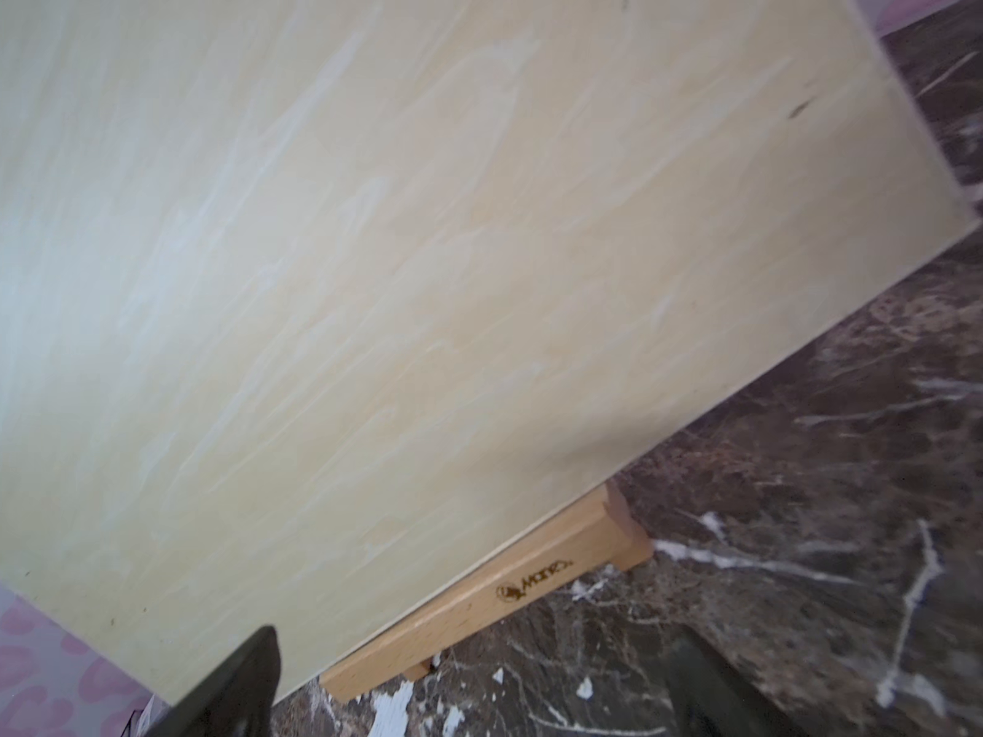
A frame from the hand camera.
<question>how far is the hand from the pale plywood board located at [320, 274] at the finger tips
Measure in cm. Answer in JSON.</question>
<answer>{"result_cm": 11.2}</answer>
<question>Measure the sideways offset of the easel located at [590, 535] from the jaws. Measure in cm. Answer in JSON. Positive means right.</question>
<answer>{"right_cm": 4.6}</answer>
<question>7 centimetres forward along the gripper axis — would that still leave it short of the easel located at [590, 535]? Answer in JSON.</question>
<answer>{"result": false}</answer>
